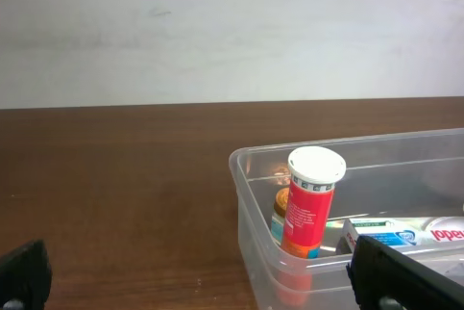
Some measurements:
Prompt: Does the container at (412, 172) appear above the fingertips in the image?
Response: Yes.

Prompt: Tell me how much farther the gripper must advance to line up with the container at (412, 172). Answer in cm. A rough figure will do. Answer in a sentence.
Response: To be level with the container at (412, 172), the gripper must still advance 21 centimeters.

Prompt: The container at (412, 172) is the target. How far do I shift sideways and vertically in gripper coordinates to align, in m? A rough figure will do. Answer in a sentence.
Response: To center the container at (412, 172) on the tool axis, the gripper moves 0.22 meters right and 0.10 meters down.

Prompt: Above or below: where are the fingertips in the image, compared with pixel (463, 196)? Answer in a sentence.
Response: In the image, the fingertips are below pixel (463, 196).

